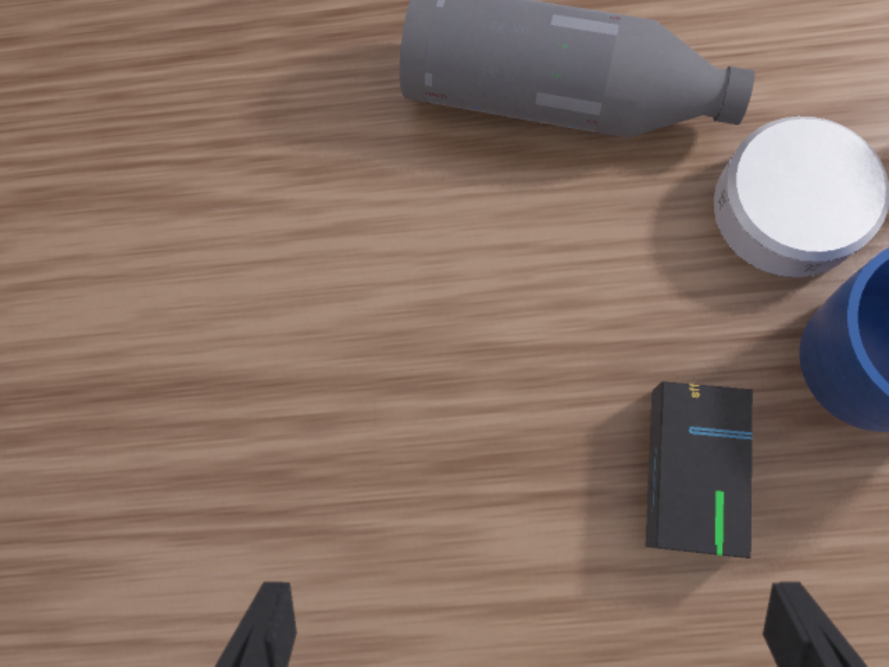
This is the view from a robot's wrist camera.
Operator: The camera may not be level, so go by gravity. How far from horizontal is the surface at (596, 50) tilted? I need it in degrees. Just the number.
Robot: 14
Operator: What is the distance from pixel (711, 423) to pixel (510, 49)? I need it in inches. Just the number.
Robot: 9
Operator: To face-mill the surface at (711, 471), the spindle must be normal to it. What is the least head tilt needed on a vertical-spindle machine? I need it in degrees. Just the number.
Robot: 0
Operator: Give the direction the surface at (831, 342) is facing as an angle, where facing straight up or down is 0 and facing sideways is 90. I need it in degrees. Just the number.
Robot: 87
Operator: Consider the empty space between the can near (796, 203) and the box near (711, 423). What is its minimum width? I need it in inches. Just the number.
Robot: 3
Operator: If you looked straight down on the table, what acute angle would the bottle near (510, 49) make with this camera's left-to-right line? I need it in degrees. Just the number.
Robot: 14
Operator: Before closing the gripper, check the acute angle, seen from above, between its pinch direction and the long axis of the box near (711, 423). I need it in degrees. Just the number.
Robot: 84
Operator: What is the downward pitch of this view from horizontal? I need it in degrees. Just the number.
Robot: 75
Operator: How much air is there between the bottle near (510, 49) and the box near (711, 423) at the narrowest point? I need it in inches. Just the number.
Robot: 6
